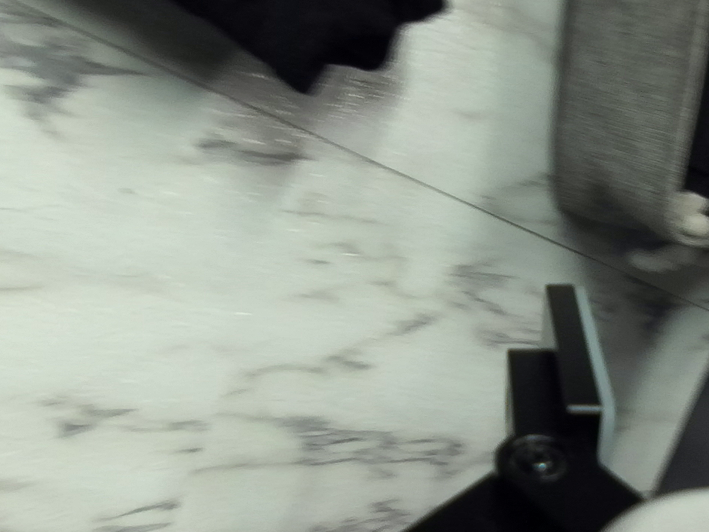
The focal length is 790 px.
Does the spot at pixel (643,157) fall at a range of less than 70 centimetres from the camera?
yes

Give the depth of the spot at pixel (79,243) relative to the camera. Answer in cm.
roughly 45.2 centimetres

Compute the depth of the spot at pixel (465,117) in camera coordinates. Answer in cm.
roughly 53.9 centimetres

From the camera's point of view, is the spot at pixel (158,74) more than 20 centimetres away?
yes

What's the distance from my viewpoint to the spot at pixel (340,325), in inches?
roughly 21.1 inches

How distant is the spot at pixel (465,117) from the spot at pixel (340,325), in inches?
roughly 6.5 inches

